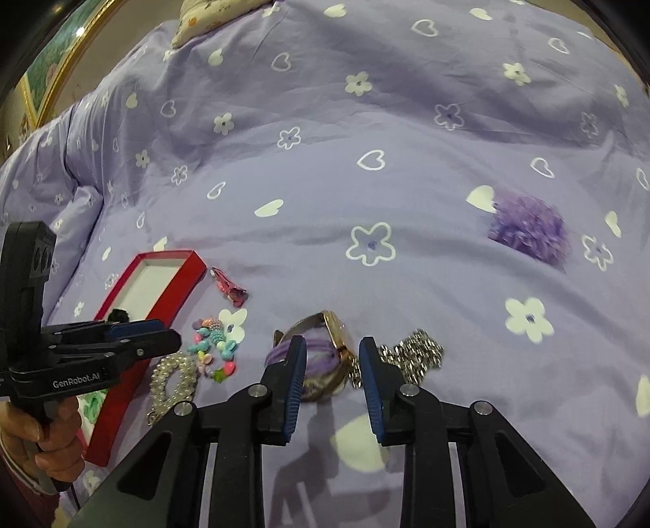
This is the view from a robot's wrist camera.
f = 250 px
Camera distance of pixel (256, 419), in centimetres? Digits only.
6.9
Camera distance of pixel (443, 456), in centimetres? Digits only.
4.8
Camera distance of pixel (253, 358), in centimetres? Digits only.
18.1
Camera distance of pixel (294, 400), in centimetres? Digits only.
8.4
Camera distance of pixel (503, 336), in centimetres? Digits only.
13.6
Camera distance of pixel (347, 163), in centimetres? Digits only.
29.8
